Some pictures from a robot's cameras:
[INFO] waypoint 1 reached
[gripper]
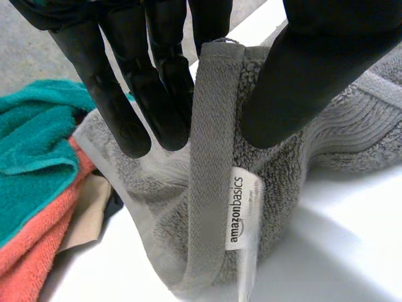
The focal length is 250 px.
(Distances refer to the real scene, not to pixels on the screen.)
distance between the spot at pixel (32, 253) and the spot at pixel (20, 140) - 126 millimeters
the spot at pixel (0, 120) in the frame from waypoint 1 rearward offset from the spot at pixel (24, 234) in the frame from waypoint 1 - 76 millimeters
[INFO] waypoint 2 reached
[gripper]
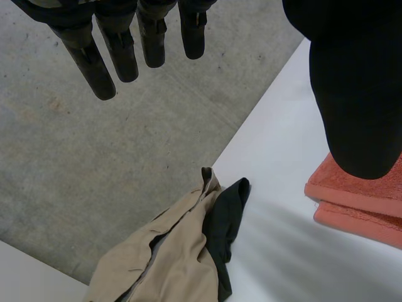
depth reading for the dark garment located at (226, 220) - 408 millimeters
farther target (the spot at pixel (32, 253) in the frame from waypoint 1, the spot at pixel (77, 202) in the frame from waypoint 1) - the spot at pixel (77, 202) in the frame from waypoint 1
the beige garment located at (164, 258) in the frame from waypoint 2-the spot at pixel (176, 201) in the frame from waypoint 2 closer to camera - the beige garment located at (164, 258) in the frame from waypoint 2
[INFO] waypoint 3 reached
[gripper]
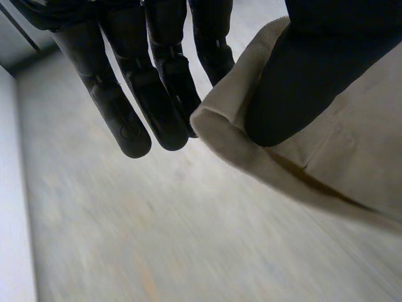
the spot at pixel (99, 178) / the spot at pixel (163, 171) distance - 189 millimeters
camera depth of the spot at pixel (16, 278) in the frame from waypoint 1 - 228 millimeters
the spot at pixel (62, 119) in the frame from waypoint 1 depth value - 298 millimeters
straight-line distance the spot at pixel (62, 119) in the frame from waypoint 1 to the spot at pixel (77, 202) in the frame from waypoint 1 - 101 millimeters
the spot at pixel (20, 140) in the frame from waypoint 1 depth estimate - 279 millimeters
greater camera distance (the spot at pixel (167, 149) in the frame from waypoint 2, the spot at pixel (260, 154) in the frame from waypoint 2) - the spot at pixel (167, 149) in the frame from waypoint 2
